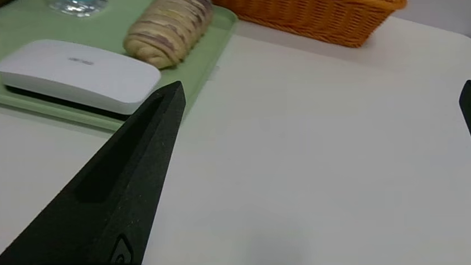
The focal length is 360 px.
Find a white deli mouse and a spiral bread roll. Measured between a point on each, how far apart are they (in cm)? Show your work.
White deli mouse: at (82, 74), depth ≈ 30.8 cm
Spiral bread roll: at (166, 31), depth ≈ 37.5 cm
Difference in the image plane ≈ 7.1 cm
Depth difference = 37.5 - 30.8 = 6.7 cm
Total distance = √(difference in the image plane² + depth difference²) = √(7.1² + 6.7²) = 9.8 cm
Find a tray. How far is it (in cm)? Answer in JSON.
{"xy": [25, 21], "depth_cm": 40.1}
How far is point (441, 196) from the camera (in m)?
0.330
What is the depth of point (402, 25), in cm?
63.1
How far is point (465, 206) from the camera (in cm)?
32.6
